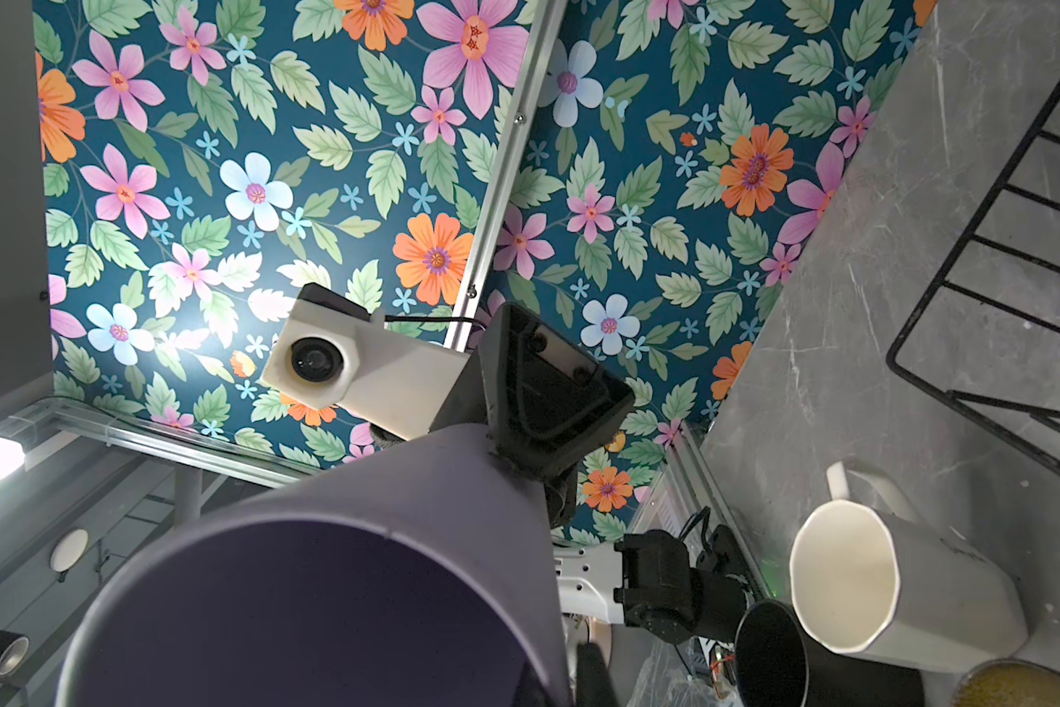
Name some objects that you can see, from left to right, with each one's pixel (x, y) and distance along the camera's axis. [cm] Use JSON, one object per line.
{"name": "white camera", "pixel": [329, 351], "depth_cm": 20.7}
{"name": "white mug", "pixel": [867, 583], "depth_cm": 31.8}

